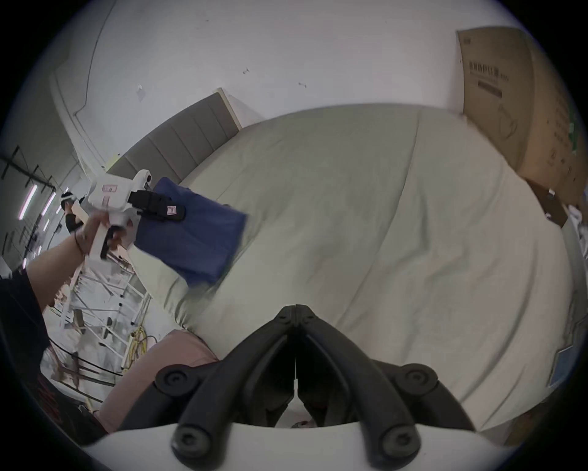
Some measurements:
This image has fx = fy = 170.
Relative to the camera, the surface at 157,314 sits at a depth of 0.876 m.
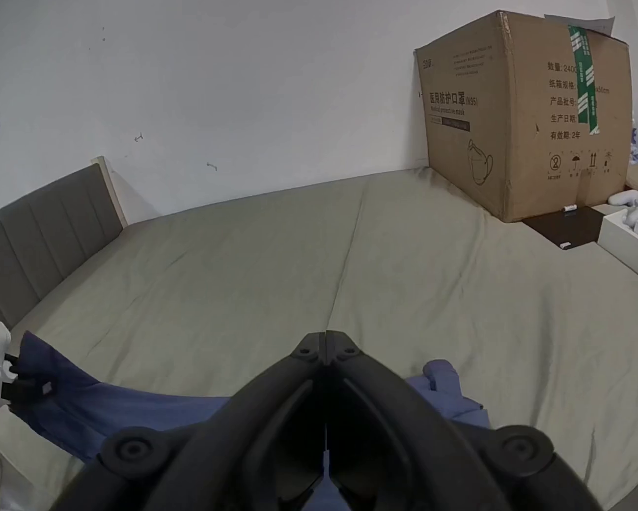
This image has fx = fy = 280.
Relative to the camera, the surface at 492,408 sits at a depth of 0.250 m.
